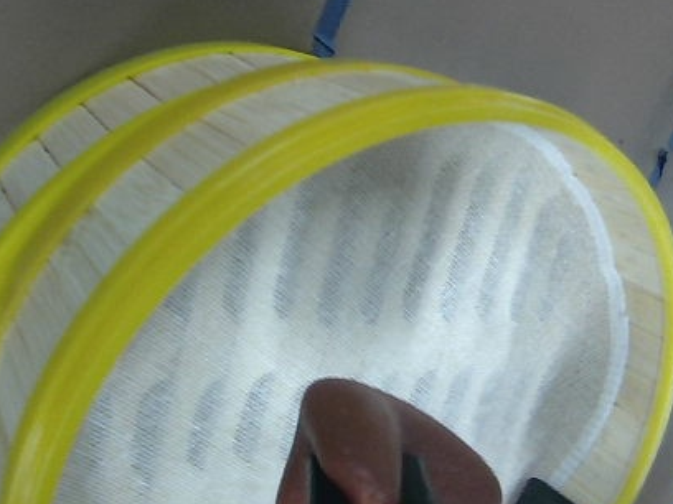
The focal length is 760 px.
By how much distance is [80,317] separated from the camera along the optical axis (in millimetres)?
166

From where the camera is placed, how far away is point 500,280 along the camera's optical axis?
0.28m

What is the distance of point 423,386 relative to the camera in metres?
0.28

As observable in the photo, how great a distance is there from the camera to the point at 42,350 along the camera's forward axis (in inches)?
6.94

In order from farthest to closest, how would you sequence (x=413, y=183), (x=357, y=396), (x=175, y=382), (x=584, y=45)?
(x=584, y=45)
(x=413, y=183)
(x=175, y=382)
(x=357, y=396)

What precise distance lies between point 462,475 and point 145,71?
0.556ft

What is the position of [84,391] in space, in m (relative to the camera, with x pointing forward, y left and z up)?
(0.167, 0.055, -0.031)

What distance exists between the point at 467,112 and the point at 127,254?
0.321ft

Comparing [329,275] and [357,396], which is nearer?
[357,396]

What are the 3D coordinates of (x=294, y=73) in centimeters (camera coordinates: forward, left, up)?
(22.2, 1.2, 5.2)

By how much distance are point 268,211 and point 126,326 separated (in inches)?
2.48

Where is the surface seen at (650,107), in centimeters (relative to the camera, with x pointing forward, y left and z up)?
(41.9, -16.9, 7.8)

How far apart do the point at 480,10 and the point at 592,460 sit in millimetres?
193

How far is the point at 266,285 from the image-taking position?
0.23 m

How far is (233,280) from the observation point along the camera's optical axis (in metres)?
0.22

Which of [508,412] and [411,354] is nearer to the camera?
[411,354]

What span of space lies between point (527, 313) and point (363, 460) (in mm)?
169

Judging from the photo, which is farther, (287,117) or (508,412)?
(508,412)

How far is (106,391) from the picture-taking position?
20.5 centimetres

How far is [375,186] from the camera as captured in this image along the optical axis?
23.3 cm

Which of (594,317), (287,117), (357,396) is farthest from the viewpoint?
(594,317)

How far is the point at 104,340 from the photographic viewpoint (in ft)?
0.54

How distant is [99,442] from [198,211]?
0.268ft
